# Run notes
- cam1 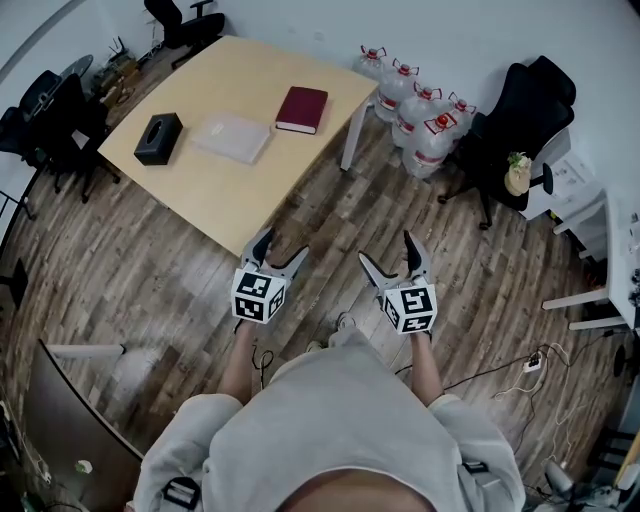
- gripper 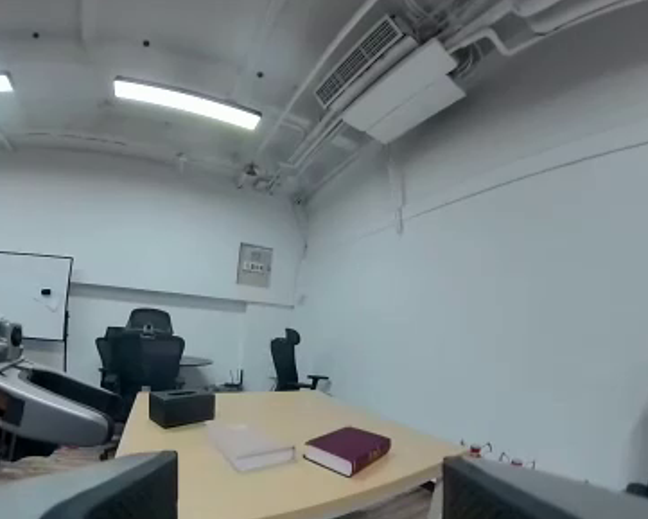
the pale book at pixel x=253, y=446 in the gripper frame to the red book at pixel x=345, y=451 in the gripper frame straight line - 0.8 feet
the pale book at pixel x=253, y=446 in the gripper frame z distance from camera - 1.8 feet
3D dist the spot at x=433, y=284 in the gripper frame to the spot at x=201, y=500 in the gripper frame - 6.3 feet
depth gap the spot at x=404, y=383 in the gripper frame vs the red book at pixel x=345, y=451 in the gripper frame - 4.4 feet
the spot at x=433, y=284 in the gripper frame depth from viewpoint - 6.3 feet
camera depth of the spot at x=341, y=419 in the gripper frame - 3.1 feet
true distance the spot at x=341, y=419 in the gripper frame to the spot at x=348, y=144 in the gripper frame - 9.1 feet
